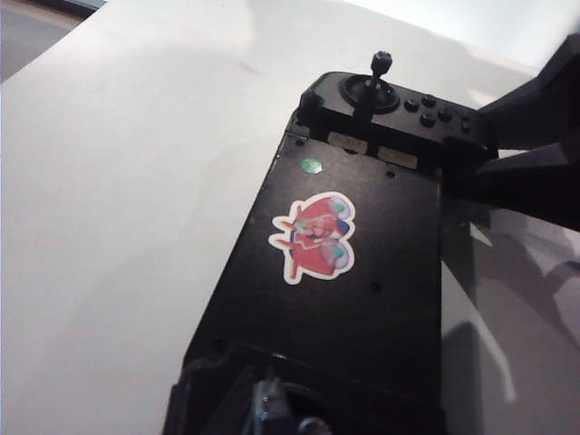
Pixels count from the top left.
Q: The gripper needs to line up with the pinkish sticker; what side-to-side move does that take? Use centimeters. Format: JSON Count right as positive.
A: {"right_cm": 1.6}
Q: What's the remaining forward stroke to the pinkish sticker? Use centimeters. Format: JSON
A: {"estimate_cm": 7.7}
